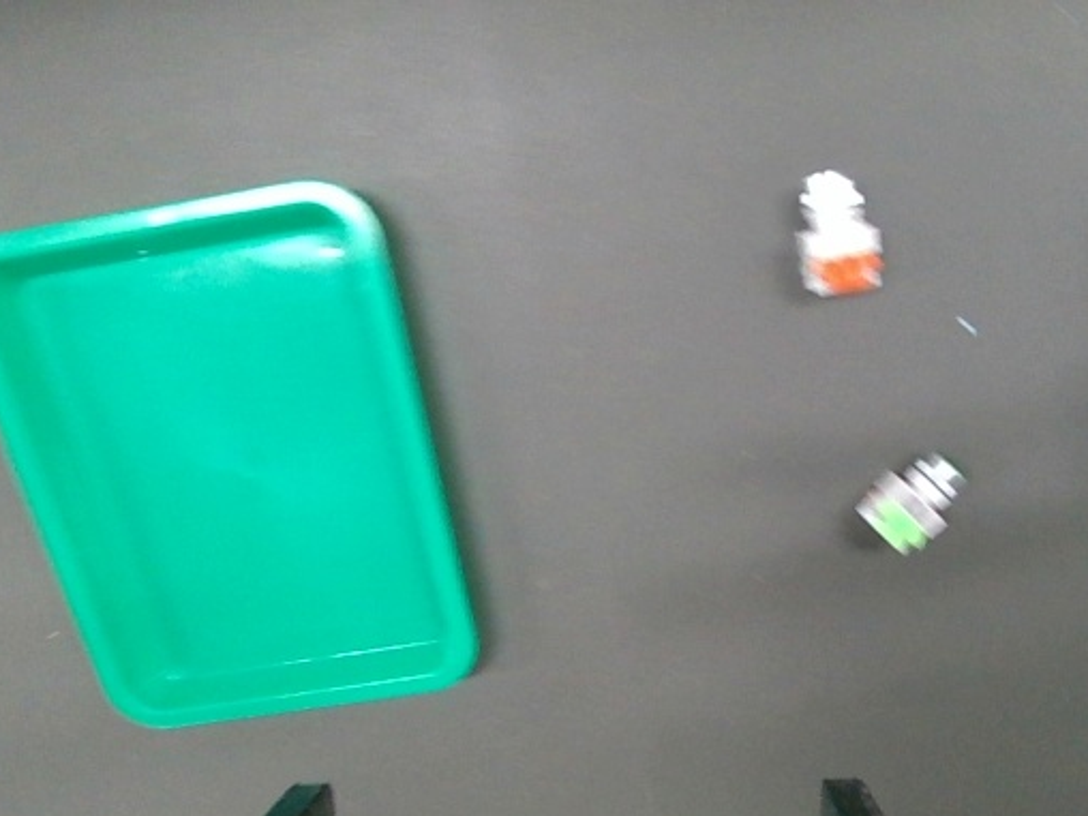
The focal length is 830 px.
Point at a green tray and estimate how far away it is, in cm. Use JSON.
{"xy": [210, 452], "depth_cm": 54.7}
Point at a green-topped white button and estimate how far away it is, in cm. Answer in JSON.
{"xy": [911, 506], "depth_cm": 52.9}
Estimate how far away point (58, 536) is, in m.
0.537
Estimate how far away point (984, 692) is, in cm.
60.0
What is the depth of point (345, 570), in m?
0.572
